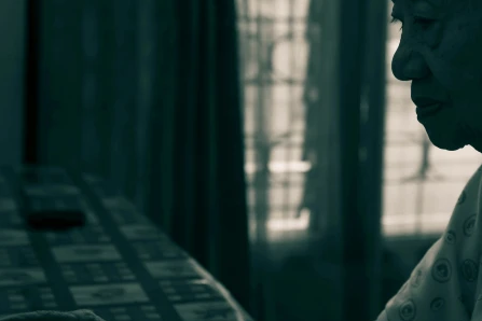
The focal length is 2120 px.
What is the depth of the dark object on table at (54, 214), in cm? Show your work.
Endpoints: (23, 212), (85, 211)
Actual size ≈ 5.7 cm
Size in pixels = √((85 - 23)² + (212 - 211)²) = 62 px
Distance from the camera = focal length · actual size / size in pixels = 2120 · 5.7 / 62 = 194.9 cm
